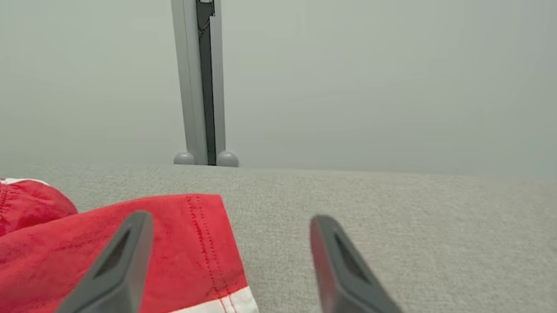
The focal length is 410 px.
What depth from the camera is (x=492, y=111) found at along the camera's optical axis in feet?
2.164

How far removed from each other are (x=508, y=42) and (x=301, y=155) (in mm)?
338

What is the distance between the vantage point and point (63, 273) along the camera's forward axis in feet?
0.601

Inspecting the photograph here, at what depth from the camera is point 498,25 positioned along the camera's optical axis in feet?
2.002

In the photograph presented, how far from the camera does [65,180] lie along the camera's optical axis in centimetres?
36.7

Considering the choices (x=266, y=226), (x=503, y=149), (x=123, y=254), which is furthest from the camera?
(x=503, y=149)

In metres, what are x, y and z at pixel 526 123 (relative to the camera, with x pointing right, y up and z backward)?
(0.380, 0.049, -0.665)

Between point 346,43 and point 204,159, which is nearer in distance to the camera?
point 346,43

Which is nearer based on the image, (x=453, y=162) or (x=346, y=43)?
(x=346, y=43)

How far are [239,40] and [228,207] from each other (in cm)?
37.6

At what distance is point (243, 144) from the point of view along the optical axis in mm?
703

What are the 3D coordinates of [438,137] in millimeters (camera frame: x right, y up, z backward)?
(256, 29, -681)

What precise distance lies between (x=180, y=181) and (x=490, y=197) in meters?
0.274

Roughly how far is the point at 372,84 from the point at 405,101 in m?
0.059

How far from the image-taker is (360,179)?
38.7cm

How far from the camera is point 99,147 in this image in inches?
27.60

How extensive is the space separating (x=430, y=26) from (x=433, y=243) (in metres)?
0.419

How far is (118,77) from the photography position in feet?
2.130

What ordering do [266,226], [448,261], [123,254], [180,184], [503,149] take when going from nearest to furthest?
1. [123,254]
2. [448,261]
3. [266,226]
4. [180,184]
5. [503,149]

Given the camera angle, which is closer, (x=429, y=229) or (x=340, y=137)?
(x=429, y=229)

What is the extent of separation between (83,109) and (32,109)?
0.096m

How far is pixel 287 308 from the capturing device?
0.224m

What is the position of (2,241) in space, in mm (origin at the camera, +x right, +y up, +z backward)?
(-135, -41, -180)
